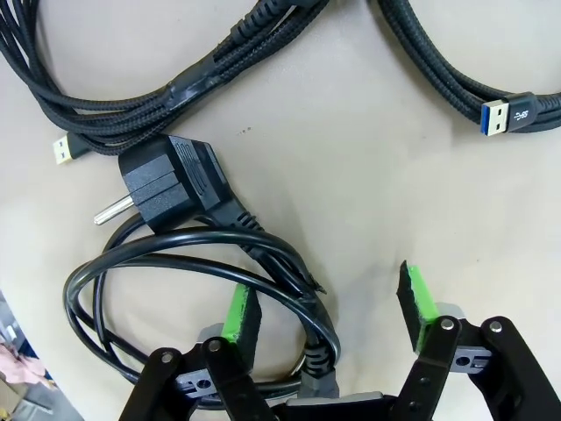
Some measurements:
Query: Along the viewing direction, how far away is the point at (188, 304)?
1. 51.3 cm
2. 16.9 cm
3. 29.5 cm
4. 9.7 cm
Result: 2
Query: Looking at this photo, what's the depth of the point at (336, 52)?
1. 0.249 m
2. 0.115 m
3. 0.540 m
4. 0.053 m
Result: 2
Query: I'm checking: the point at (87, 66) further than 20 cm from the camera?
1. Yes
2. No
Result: 2
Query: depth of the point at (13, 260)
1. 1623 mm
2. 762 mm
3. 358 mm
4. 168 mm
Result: 4
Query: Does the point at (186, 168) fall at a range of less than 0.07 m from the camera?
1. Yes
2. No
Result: 2
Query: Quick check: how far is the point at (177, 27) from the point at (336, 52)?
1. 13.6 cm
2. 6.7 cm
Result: 2
